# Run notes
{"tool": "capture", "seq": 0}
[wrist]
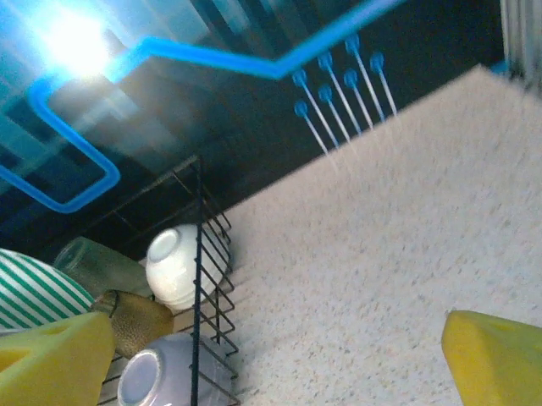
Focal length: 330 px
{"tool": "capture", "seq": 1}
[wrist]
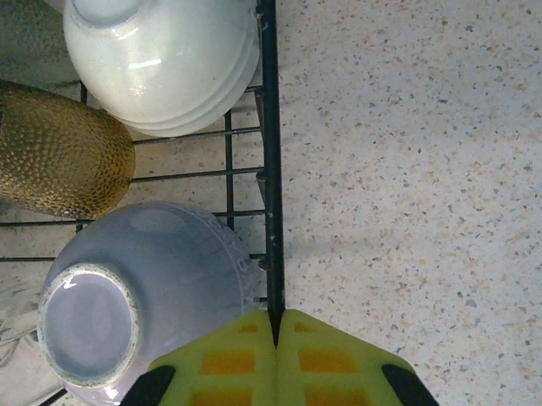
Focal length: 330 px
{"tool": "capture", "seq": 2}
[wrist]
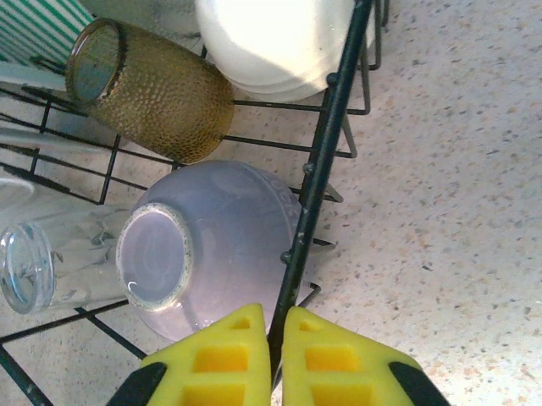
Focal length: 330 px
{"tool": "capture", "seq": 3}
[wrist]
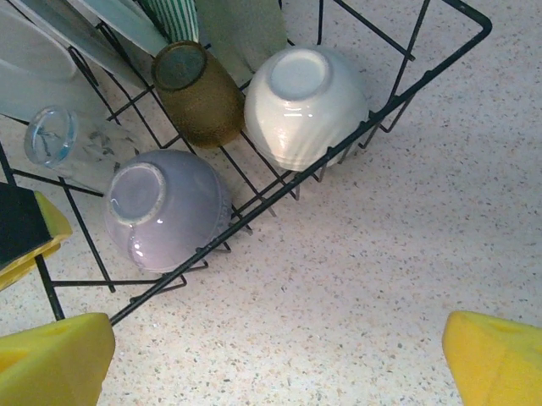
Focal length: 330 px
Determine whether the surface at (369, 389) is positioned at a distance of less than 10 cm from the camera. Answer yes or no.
no
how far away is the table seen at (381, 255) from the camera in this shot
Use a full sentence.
Seen from the camera, the table seen at (381, 255) lies at a depth of 28.9 cm.
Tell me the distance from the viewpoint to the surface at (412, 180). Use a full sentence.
The surface at (412, 180) appears at a camera distance of 30.3 cm.
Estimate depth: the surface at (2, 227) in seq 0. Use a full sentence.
The surface at (2, 227) in seq 0 has a depth from the camera of 50.5 cm.
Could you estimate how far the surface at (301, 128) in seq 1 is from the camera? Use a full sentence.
The distance from the camera to the surface at (301, 128) in seq 1 is 21.6 cm.
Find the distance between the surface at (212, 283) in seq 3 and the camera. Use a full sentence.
Measured from the camera, the surface at (212, 283) in seq 3 is 31.5 cm away.
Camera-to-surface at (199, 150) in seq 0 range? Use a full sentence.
The range from the camera to the surface at (199, 150) in seq 0 is 46.7 cm.
